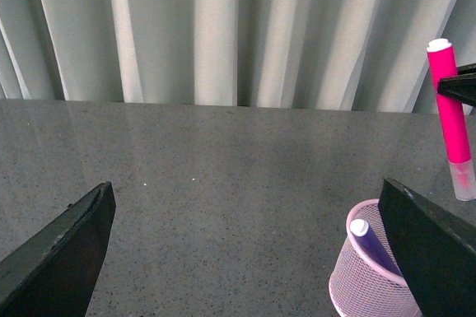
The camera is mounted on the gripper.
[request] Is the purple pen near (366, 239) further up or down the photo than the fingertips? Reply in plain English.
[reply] In the photo, the purple pen near (366, 239) appears further down.
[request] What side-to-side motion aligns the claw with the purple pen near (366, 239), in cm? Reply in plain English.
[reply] In the left-right direction, the purple pen near (366, 239) is displaced from the claw by 11.7 centimetres right.
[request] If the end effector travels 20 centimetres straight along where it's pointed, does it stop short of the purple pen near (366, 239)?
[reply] No.
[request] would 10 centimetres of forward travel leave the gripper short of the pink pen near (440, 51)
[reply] Yes.
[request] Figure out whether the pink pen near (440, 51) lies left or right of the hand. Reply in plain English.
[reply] In this image, the pink pen near (440, 51) sits on the gripper's right.
